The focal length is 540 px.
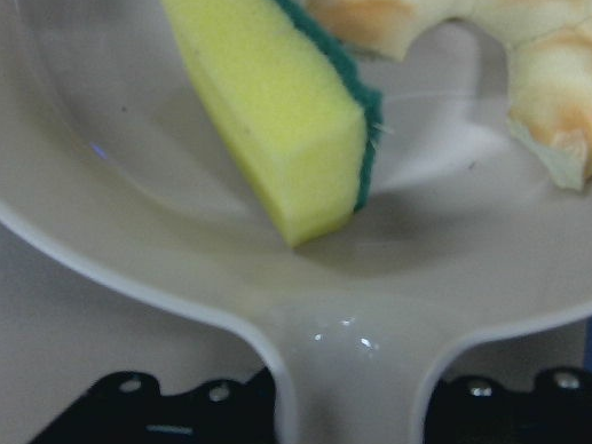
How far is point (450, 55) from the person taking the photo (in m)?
0.18

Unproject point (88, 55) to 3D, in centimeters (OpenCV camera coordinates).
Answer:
(-6.4, -5.1, 16.5)

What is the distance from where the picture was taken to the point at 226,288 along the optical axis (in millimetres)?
152

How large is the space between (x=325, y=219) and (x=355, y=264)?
0.73 inches

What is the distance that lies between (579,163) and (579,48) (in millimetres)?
34

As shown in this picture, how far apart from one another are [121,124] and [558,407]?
14.1 cm

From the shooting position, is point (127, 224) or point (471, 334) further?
point (127, 224)

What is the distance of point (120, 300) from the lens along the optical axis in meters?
0.19

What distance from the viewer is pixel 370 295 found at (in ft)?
0.48

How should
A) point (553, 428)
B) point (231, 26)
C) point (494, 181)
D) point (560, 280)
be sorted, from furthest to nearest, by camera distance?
point (494, 181), point (560, 280), point (231, 26), point (553, 428)

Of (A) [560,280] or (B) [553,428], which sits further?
(A) [560,280]

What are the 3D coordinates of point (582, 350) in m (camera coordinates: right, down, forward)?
(0.109, 0.049, 0.203)

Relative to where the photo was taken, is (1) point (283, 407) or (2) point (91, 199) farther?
(2) point (91, 199)

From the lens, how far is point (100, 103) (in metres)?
0.17

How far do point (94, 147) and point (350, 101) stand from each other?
0.09 m

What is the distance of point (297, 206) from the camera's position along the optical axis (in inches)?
5.96

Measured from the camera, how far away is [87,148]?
0.17 m

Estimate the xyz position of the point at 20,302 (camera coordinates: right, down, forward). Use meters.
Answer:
(-0.094, 0.027, 0.183)

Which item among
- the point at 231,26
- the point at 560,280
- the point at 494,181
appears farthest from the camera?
the point at 494,181

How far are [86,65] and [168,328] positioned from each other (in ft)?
0.30

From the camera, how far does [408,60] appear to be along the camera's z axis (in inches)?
7.01

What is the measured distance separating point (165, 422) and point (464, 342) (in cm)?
7.7

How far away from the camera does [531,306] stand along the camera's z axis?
15.1 cm
